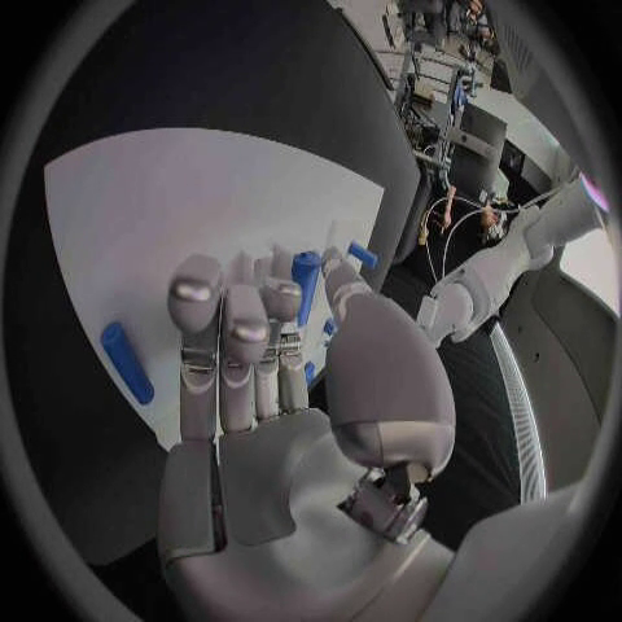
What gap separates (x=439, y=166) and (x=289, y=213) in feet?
3.903

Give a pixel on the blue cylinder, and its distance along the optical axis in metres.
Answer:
(305, 279), 0.145 metres

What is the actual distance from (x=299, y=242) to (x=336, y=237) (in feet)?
0.232

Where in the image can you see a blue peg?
(126, 363)

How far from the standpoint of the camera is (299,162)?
0.412 ft

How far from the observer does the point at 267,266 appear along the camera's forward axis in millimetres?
151

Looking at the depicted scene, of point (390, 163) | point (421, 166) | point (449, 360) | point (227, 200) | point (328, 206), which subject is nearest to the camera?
point (227, 200)

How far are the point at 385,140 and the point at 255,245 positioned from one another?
251 mm

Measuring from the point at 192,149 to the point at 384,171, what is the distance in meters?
0.297

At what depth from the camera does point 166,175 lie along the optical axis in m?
0.063

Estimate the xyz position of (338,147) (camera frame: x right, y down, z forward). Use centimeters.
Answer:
(3.2, -13.4, 15.0)

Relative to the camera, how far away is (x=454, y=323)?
256 mm

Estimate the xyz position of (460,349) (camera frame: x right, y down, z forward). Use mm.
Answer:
(1594, 339, 1396)

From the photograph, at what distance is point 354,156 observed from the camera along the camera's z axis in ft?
0.575

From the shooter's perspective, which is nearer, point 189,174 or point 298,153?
point 189,174

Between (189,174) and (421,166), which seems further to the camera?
(421,166)

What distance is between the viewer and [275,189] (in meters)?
0.122

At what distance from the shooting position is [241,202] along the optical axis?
106mm

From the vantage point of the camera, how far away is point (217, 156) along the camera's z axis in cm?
7.9
